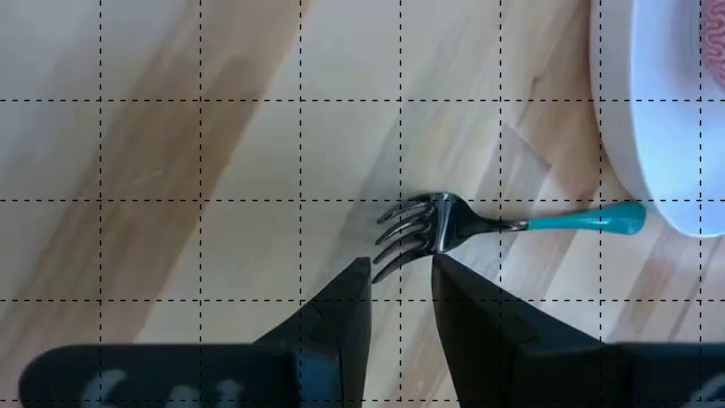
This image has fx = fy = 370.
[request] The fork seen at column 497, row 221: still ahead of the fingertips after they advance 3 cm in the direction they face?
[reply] yes
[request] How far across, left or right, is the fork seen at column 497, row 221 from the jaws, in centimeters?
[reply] right 4.8 cm
